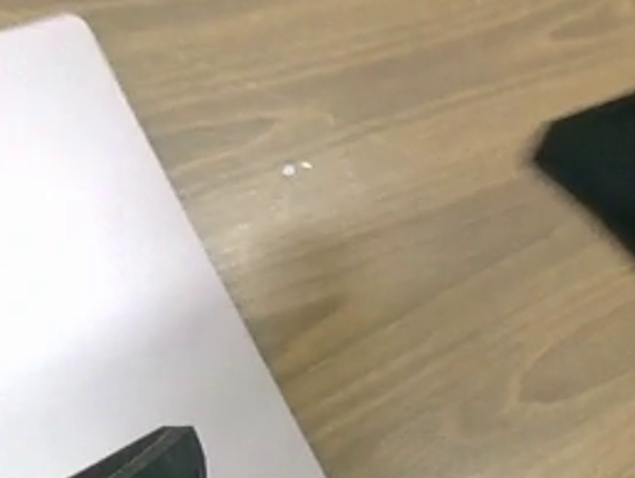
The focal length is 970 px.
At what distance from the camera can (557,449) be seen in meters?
0.400

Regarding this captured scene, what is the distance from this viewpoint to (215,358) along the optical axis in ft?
1.156

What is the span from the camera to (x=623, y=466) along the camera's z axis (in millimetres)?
412

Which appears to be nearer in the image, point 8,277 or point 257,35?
point 8,277

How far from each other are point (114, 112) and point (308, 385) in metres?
0.119

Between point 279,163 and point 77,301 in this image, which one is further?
point 279,163

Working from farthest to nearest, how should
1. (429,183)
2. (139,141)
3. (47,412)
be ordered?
(429,183), (139,141), (47,412)

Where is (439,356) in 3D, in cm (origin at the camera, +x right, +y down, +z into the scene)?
(4.9, 4.7, 38.8)

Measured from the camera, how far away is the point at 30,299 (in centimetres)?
33.4

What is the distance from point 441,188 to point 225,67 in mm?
98

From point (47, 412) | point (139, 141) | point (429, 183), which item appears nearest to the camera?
point (47, 412)

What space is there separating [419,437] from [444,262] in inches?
2.87

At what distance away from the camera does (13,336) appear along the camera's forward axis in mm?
330

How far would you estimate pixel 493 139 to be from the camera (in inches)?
16.49

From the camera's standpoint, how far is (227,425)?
1.145 feet

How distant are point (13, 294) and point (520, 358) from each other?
199 mm

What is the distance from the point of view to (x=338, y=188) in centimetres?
38.6

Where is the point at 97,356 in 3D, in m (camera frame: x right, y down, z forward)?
(-0.073, 0.040, 0.338)

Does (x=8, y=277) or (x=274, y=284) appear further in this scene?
(x=274, y=284)

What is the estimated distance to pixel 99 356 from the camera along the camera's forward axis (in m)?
0.338

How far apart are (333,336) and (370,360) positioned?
0.70 inches

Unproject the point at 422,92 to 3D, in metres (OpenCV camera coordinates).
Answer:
(0.044, -0.061, 0.409)

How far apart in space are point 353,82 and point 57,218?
128 mm
